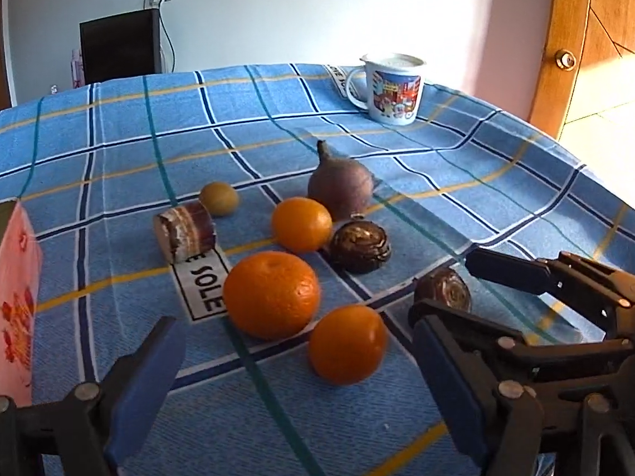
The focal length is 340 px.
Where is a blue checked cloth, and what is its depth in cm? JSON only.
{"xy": [263, 466], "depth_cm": 11.0}
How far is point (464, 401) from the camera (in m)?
0.07
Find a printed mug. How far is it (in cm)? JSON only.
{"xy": [392, 91], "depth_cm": 43.8}
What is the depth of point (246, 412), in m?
0.13
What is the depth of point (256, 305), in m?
0.15
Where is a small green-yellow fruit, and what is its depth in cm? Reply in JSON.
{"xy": [219, 197], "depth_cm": 24.1}
